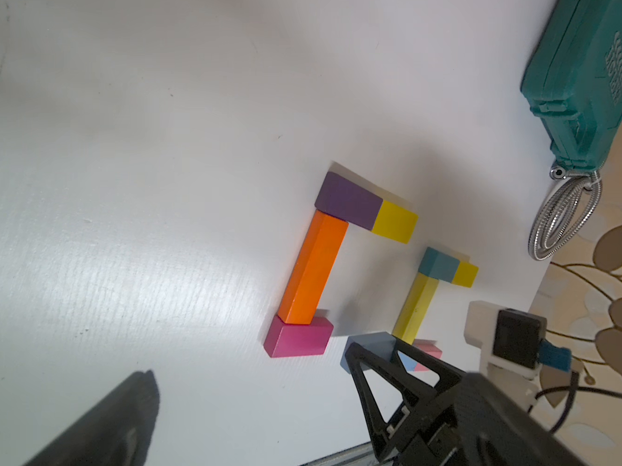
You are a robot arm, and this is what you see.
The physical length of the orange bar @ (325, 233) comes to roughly 3.5 in.
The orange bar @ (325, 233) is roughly 1.2 in across.
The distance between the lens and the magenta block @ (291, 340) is 10.2 in.
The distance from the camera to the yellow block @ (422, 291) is 14.3 in.
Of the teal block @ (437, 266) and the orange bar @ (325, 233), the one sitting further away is the teal block.
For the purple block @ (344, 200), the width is 1.1 in.
